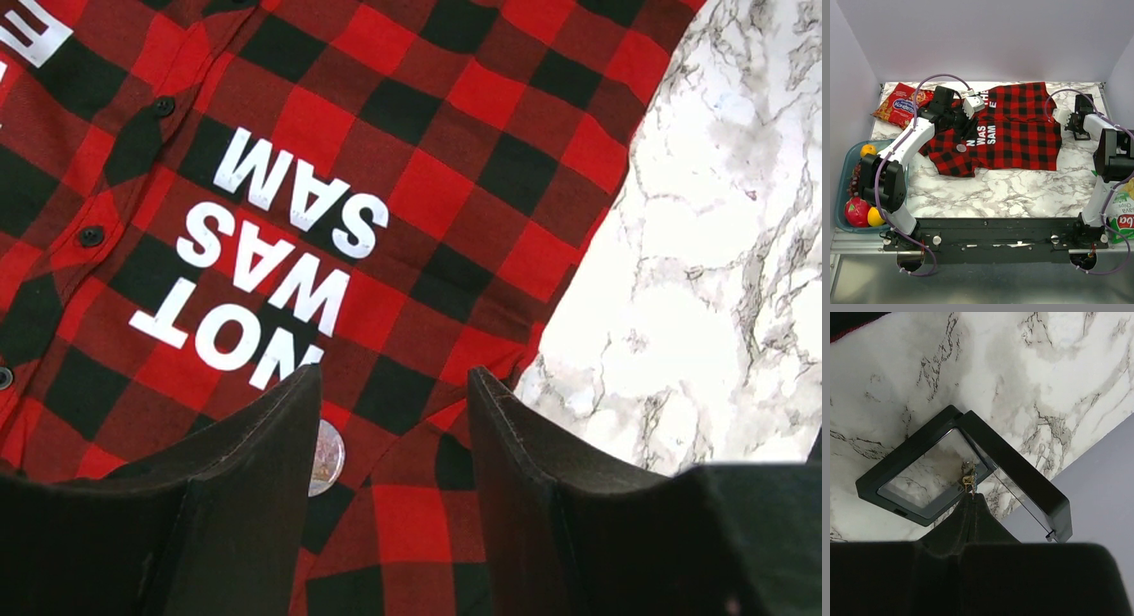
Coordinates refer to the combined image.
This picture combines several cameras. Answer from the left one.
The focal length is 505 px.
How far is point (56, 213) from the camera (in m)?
0.267
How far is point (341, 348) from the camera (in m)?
0.290
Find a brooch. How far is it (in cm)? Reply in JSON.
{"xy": [328, 455], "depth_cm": 27.7}
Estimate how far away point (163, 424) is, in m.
0.266
